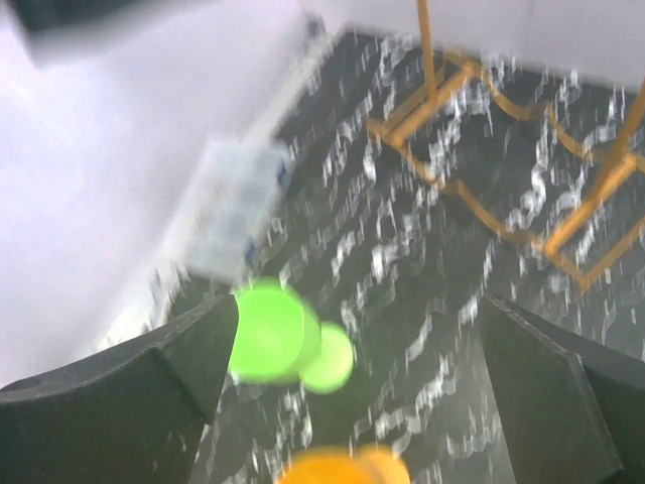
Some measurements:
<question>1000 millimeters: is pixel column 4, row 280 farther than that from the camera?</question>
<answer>No</answer>
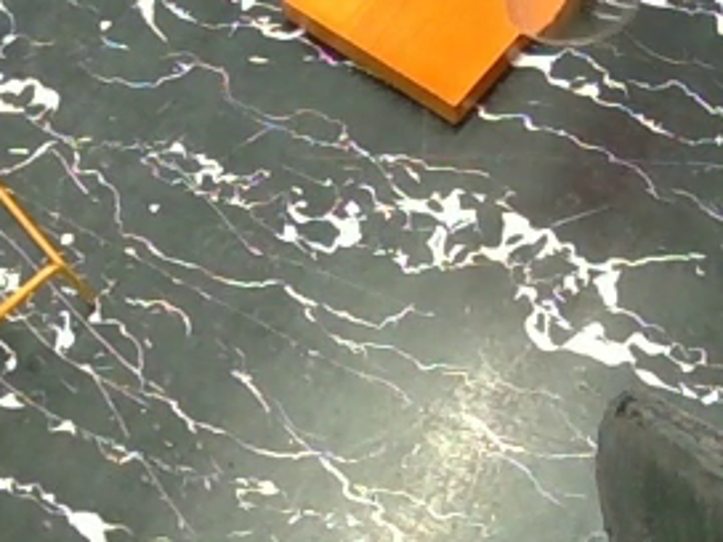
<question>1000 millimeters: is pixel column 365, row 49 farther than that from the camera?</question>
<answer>No</answer>
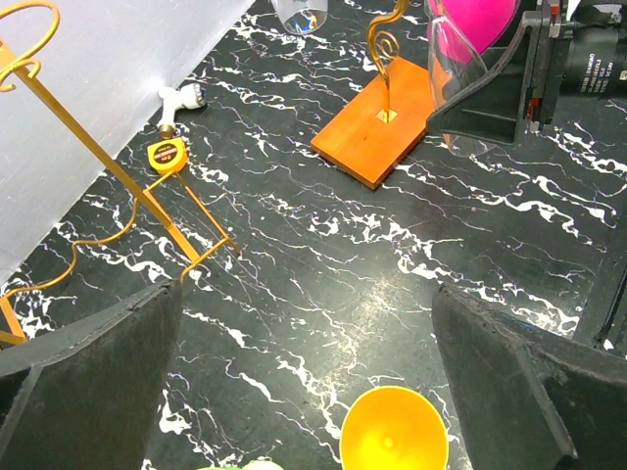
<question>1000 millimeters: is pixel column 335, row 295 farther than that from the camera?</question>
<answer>No</answer>
